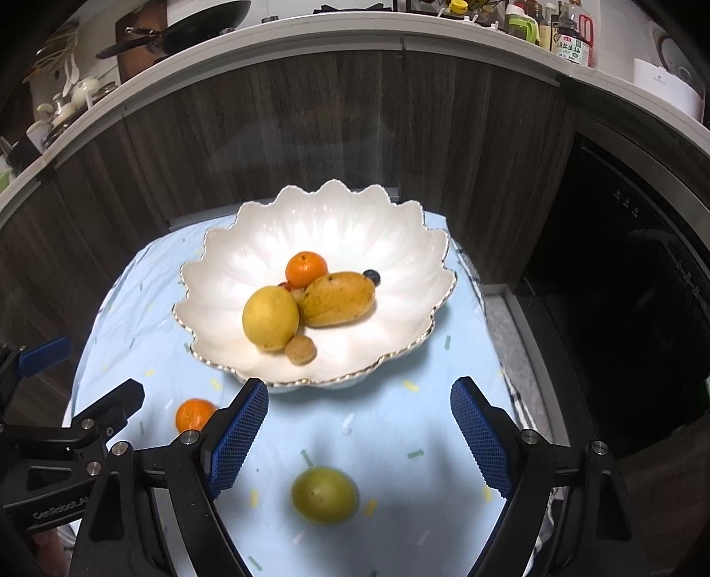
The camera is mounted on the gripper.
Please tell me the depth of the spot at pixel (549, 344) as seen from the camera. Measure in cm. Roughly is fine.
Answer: 62cm
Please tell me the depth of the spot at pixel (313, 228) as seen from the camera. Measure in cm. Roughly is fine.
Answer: 35cm
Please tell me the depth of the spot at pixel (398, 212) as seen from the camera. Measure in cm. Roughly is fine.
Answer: 31cm
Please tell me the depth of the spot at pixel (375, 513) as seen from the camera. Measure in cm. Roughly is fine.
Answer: 16cm
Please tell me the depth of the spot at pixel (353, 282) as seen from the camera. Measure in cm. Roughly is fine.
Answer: 25cm
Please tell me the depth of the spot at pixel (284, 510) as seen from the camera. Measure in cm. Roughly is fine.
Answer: 17cm
